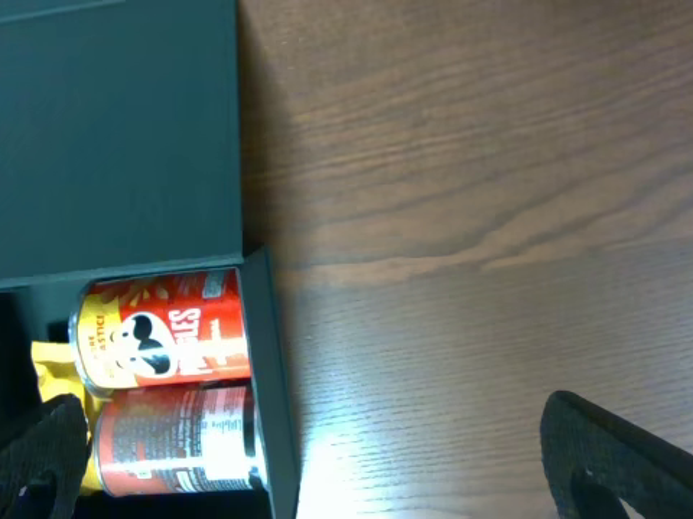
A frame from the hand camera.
If a marble started at the lid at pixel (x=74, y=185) and rolled straight toward the left edge of the photo, would it cross the photo's centre line?
Answer:
no
To tow the lid further from the centre of the photo, which side of it should the rope be tied to, right or left?
Answer:
left
